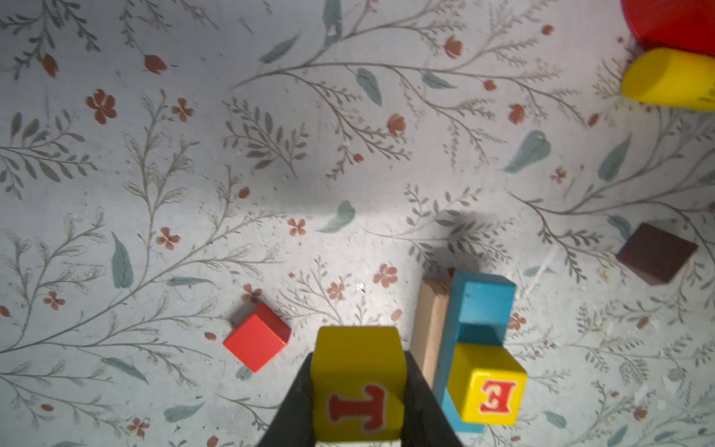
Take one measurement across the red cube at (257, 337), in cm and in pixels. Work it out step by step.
True size ≈ 3.0 cm
Opposite edges: (242, 322), (275, 354)
Apparent size = √((275 − 242)² + (354 − 322)²) = 46 px
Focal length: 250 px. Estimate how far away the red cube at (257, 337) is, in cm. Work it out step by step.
Depth = focal length × true size ÷ apparent size = 250 × 3.0 ÷ 46 = 16.3 cm
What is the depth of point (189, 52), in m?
0.14
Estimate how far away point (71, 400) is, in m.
0.18
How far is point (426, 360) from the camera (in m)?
0.16
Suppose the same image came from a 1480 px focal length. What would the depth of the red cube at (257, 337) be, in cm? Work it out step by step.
Depth = focal length × true size ÷ apparent size = 1480 × 3.0 ÷ 46 = 96.5 cm
